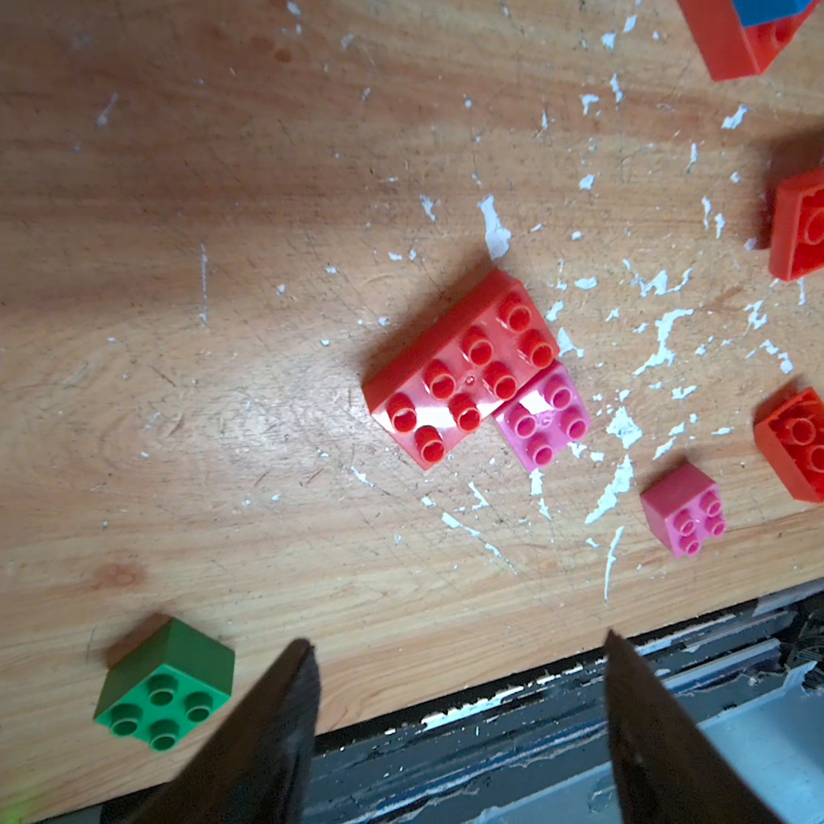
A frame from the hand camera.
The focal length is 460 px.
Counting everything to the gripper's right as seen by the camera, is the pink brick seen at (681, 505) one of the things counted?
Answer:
Yes.
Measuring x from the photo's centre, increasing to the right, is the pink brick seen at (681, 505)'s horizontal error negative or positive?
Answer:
Positive.
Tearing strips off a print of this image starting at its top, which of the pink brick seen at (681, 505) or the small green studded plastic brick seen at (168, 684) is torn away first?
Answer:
The pink brick.
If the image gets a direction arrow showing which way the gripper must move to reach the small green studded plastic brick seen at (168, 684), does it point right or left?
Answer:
Left.
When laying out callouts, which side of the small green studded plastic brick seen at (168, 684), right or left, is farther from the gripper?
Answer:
Left.
